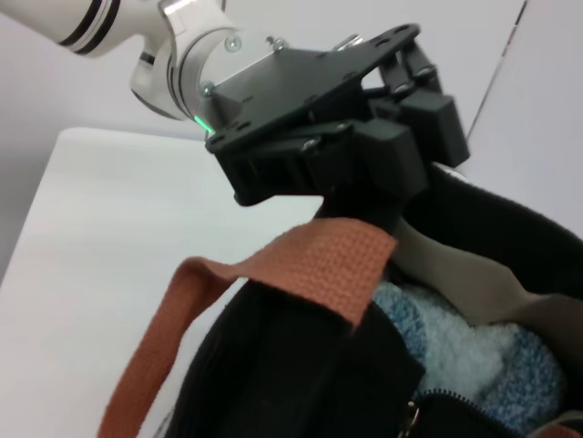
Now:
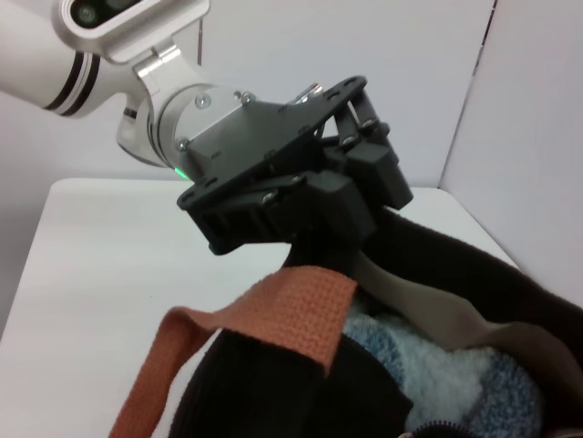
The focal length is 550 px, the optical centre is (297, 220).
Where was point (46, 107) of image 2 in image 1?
[61, 42]
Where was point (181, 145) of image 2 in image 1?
[206, 90]
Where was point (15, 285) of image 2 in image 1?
[16, 233]
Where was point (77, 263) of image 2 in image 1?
[82, 214]
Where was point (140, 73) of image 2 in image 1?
[166, 10]
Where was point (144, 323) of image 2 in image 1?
[148, 280]
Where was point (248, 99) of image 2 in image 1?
[280, 47]
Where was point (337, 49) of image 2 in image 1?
[363, 12]
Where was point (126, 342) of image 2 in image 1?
[128, 298]
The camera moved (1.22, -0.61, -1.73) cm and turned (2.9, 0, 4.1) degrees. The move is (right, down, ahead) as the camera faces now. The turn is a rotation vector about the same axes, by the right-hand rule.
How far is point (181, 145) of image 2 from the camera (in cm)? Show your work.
In image 1: (206, 90)
Lens distortion: small
Corrected for the turn = (206, 90) rotated by (-2.9, 0, -4.1) degrees = (199, 126)
Shift in y = 126 - 145 = -19 px
Pixels from centre = 126 - 220 = -94 px
Depth = (focal length · move down - pixels from centre · move ahead) / shift = (550 · (-0.61) - (-94) · (-1.73)) / (-19) = (-335.5 - 162.62) / (-19) = -498.12 / (-19) = 26.2 cm
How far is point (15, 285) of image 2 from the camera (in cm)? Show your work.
In image 1: (16, 233)
Lens distortion: small
Corrected for the turn = (16, 233) rotated by (-2.9, 0, -4.1) degrees = (18, 281)
Shift in y = 281 - 285 = -4 px, too small to triangulate
Depth by eye ≈ 83.6 cm
